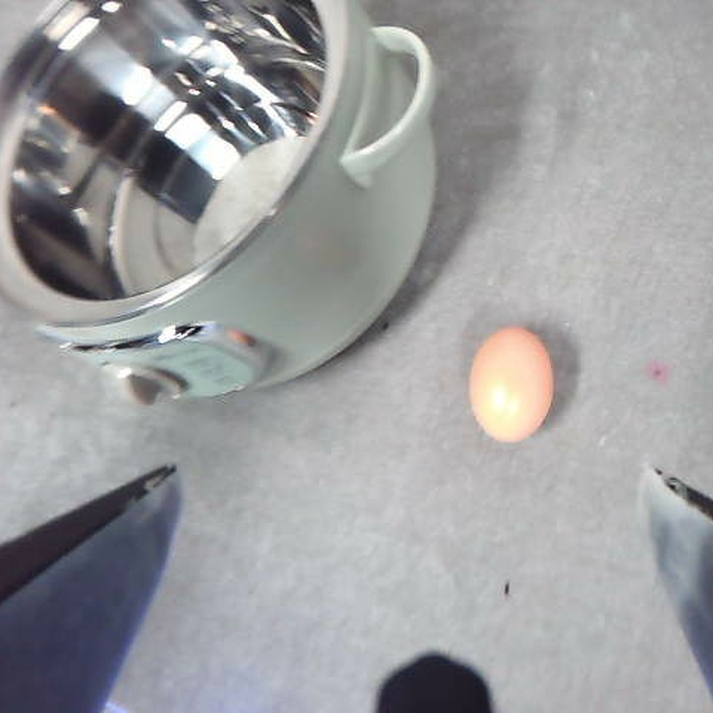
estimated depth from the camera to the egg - 329 mm
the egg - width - 43 mm
